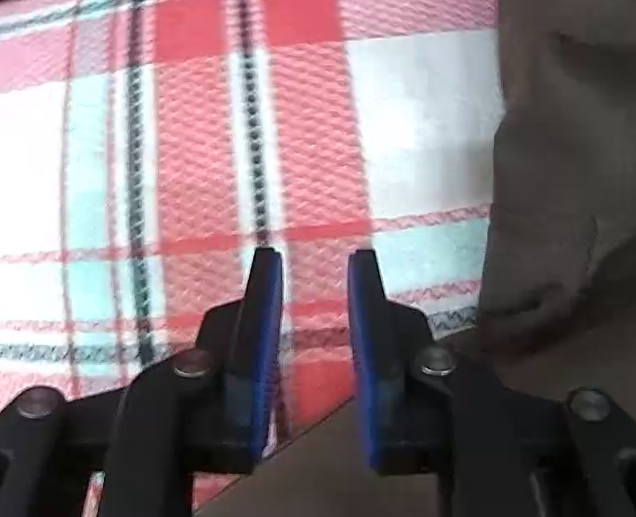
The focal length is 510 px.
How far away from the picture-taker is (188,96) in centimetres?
21.2

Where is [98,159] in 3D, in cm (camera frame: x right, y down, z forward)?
(-9.8, -4.1, 20.9)

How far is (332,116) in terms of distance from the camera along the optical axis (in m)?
0.209

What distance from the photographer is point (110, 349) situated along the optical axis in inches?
7.84

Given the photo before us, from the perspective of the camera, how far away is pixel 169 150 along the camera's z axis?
0.210 meters

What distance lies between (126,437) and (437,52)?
20.5 cm

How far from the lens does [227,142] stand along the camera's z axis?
0.209 m

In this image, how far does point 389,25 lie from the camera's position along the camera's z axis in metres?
0.214

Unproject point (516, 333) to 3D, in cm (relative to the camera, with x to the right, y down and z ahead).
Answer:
(7.3, 3.1, 18.0)

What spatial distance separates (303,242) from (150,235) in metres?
0.064

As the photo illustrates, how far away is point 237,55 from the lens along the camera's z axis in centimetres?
21.4

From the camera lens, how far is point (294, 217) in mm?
205

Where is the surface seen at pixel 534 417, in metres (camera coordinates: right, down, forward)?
(0.036, 0.028, 0.078)

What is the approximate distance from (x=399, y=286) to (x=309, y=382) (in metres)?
0.051

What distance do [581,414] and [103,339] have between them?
0.601ft

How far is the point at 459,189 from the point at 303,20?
0.105 m

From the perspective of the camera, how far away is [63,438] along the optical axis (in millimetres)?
71

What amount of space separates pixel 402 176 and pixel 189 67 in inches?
4.23
